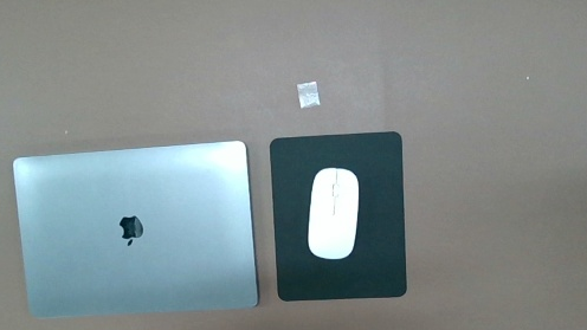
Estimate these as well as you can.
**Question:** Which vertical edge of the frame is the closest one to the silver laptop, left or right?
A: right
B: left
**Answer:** B: left

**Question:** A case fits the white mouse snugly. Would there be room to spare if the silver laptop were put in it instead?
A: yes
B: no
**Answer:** B: no

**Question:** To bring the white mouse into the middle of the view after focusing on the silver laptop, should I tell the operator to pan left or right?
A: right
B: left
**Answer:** A: right

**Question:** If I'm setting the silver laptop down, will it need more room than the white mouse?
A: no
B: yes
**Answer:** B: yes

